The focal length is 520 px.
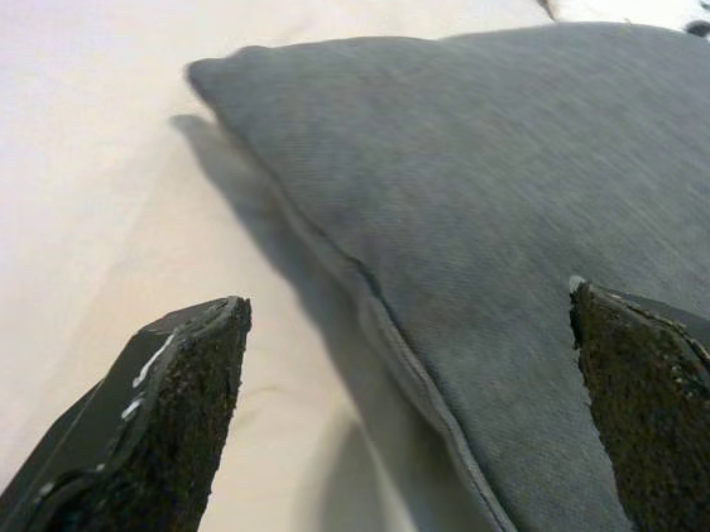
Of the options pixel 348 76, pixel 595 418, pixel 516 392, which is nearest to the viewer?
pixel 595 418

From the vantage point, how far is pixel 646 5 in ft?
2.23

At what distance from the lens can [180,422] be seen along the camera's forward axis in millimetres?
73

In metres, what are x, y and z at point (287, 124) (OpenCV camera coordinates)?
(-0.026, -0.054, 0.193)

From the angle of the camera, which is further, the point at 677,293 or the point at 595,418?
the point at 677,293

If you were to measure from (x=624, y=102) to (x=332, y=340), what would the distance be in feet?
0.47

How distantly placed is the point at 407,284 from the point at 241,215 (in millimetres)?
94

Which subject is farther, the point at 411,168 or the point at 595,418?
the point at 411,168

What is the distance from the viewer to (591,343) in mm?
97

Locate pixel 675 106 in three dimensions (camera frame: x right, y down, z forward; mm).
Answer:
(126, -63, 197)

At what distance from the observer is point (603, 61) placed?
0.21m

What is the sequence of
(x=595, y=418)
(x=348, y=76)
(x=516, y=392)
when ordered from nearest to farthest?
(x=595, y=418) < (x=516, y=392) < (x=348, y=76)

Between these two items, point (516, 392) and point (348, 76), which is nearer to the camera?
point (516, 392)

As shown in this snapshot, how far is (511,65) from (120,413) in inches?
7.74

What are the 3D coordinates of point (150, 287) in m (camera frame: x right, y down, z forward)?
(-0.075, 0.008, 0.189)

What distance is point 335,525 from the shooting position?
15.5 centimetres

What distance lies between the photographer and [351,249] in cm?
17.0

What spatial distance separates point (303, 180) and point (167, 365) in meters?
0.12

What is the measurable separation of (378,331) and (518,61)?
12.9 cm

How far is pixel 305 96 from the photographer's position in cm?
19.5

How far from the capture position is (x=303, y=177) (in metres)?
0.18

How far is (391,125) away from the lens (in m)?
0.18

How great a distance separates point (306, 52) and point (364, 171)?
0.247 ft
